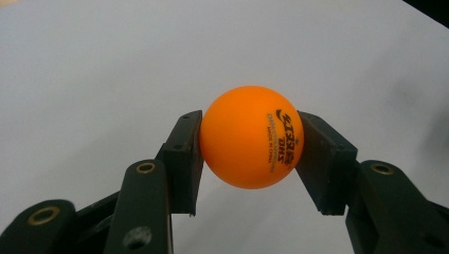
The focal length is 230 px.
Judging by the image, how wide do you think the orange ball is? Report lengths in millimetres. No need to be exact.
40
What's the camera depth reading for the orange ball? Report lengths in millimetres. No need to be exact.
82
